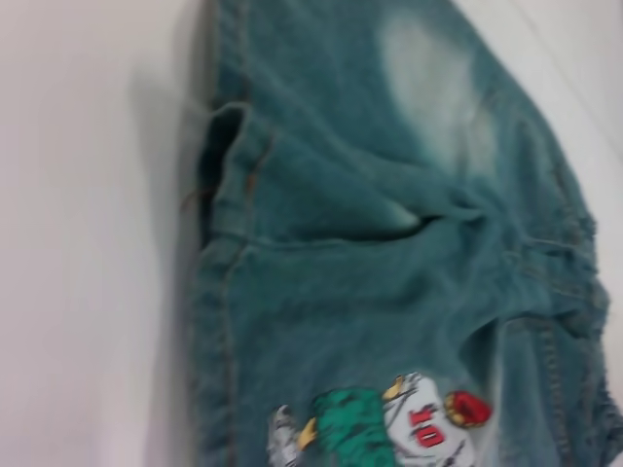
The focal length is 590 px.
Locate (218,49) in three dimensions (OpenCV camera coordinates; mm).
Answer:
(-35, -76, 242)

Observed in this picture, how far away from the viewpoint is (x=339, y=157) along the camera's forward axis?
0.270 m

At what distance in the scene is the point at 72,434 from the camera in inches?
7.06

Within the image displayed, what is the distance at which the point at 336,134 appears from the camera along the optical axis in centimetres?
30.6

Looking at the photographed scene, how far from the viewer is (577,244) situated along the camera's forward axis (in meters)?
0.511

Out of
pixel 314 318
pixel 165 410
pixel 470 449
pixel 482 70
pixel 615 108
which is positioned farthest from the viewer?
pixel 615 108

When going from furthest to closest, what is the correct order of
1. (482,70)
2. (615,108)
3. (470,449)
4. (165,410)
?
(615,108), (482,70), (470,449), (165,410)

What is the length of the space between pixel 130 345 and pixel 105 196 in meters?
0.051

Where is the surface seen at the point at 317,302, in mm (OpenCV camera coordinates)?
(6, 29, 262)

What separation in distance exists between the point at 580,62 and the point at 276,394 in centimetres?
67.2

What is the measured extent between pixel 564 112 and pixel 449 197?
37.4 cm

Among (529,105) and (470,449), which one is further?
(529,105)

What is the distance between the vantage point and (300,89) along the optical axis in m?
0.285

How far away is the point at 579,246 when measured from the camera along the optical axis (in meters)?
0.518

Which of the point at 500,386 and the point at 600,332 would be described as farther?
the point at 600,332

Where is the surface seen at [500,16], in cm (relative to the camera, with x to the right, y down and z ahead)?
(17.4, -19.7, 53.4)

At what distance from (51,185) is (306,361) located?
0.124 m

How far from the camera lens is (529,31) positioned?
59.3cm

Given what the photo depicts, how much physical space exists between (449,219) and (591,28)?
24.48 inches

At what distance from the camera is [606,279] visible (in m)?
0.683

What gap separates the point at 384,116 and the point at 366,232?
0.304 feet

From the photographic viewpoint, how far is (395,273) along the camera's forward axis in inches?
11.88

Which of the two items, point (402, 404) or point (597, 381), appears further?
point (597, 381)
